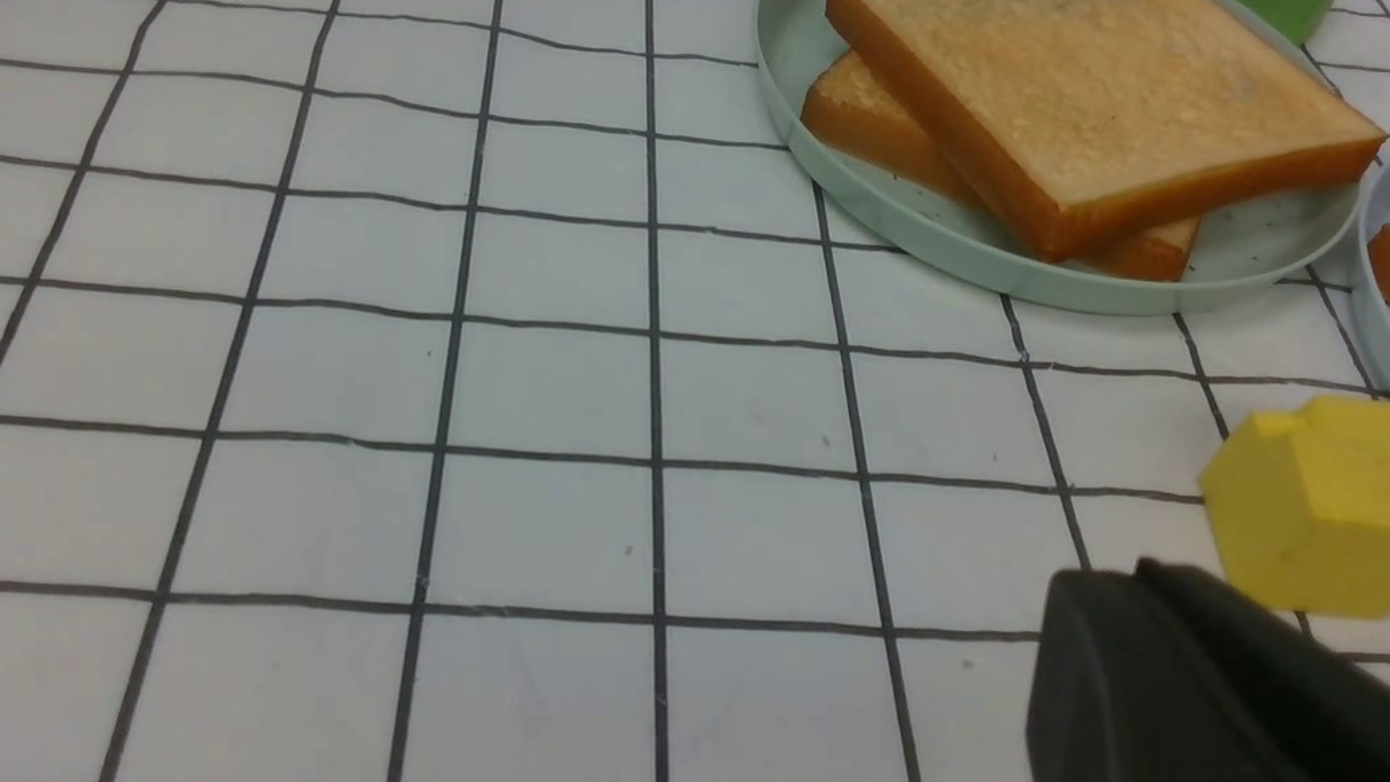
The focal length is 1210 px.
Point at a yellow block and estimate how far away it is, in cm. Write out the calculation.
Position in the image: (1331, 502)
Opposite edges: (1300, 409), (1370, 619)
Size in pixels = sqrt((1370 - 1300)^2 + (619 - 409)^2) = 221 px
Physical size ≈ 4.8 cm
Distance from the camera = focal length * physical size / size in pixels = 1210 * 4.8 / 221 = 26.3 cm
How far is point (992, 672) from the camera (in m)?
0.24
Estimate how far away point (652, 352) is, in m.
0.29
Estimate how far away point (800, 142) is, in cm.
33.8
